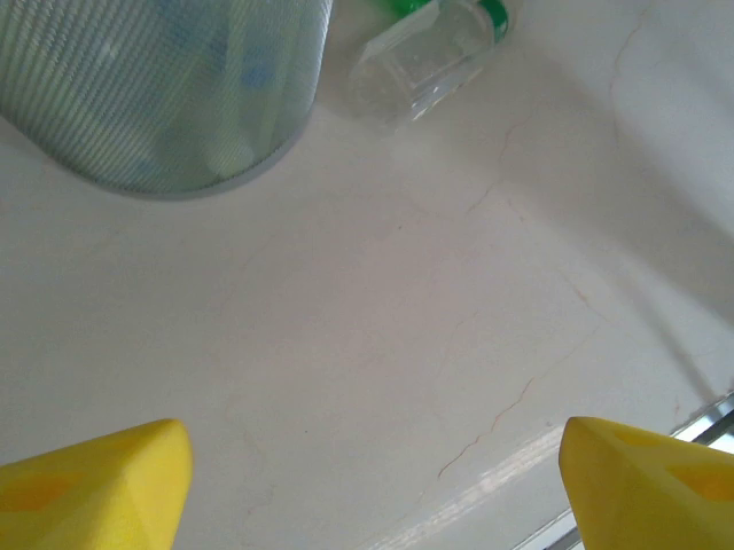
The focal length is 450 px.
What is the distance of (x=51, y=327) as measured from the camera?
0.28 m

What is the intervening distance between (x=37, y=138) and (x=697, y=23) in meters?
0.57

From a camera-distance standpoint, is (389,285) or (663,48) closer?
(389,285)

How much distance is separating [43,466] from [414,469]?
0.830 ft

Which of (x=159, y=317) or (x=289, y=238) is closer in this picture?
(x=159, y=317)

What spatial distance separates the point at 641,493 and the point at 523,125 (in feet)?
1.18

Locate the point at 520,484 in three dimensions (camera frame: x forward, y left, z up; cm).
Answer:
(30.0, -10.2, -14.1)

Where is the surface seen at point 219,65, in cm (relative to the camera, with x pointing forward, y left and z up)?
(20.0, 6.6, 9.3)

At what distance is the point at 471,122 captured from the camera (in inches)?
14.50

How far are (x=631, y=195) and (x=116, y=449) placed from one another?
411 mm

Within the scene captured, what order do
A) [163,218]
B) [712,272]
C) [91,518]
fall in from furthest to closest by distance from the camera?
[712,272], [163,218], [91,518]

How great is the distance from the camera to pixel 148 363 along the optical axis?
0.28 metres

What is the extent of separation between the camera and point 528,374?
0.32 m

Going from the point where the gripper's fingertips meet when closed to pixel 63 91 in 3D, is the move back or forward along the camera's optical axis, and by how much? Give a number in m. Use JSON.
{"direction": "forward", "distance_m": 0.094}

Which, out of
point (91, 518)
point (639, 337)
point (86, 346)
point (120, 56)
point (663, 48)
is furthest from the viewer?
point (663, 48)

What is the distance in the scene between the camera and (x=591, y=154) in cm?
38.0

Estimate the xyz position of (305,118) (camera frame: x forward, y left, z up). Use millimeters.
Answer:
(339, 47, 118)

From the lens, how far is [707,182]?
0.39m

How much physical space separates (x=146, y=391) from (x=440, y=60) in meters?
0.34

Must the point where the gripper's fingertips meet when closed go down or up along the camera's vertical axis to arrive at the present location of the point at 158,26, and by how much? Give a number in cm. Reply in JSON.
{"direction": "up", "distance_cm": 12.6}

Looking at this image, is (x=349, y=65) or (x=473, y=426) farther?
(x=349, y=65)

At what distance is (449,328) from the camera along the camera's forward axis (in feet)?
1.05

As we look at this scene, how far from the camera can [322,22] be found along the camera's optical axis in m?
0.25

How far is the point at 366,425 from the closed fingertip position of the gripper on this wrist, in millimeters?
210

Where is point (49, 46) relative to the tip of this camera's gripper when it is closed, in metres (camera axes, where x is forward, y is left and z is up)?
(0.068, 0.117, 0.117)

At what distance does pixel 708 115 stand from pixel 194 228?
0.46 m

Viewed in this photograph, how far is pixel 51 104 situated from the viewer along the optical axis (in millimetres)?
199
